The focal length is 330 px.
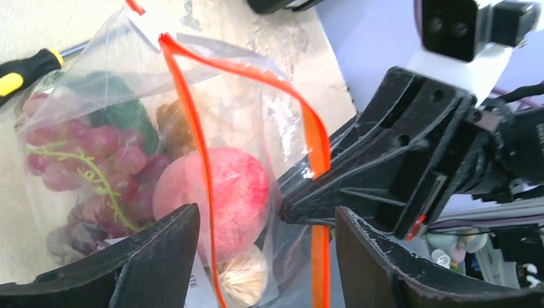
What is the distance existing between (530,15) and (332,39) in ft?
2.063

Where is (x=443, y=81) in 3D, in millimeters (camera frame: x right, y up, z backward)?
(110, 46, -209)

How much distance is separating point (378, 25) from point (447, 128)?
59.4 centimetres

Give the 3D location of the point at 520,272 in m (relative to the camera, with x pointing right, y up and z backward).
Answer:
(0.872, -0.417, -1.127)

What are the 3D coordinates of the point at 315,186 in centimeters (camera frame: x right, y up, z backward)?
(2.4, -1.8, -18.7)

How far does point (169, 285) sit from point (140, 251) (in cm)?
2.4

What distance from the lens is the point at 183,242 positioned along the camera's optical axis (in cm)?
12.4

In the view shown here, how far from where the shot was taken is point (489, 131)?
0.188 meters

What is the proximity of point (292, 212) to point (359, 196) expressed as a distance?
0.044 meters

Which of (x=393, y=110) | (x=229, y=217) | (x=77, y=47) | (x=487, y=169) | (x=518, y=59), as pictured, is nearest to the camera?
(x=229, y=217)

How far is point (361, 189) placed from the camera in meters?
0.196

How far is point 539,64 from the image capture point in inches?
22.63

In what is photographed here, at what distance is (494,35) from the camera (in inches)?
7.53

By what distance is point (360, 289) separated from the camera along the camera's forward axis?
0.101 metres

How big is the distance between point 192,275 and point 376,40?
68.3 centimetres

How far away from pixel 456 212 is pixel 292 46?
1.719 feet

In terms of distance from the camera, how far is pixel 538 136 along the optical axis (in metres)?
0.216

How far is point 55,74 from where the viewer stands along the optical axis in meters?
0.292

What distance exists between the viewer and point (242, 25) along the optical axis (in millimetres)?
521

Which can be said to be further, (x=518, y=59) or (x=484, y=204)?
(x=484, y=204)

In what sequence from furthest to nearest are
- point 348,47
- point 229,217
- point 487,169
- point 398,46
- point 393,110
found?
point 348,47 → point 398,46 → point 487,169 → point 393,110 → point 229,217

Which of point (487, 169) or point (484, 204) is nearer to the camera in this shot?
point (487, 169)

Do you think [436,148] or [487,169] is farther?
[487,169]
